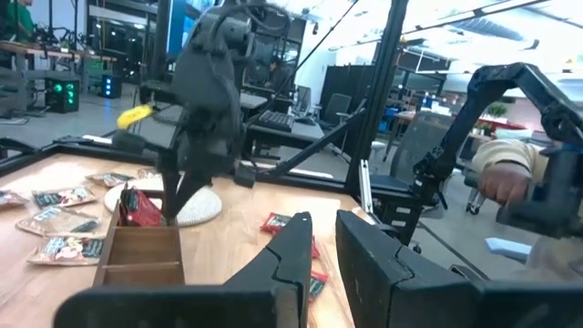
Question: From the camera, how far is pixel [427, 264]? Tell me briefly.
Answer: About 65 mm from the camera.

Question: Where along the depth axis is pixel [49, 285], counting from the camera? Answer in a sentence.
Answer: I'd estimate 313 mm.

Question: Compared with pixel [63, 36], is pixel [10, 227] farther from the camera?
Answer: no

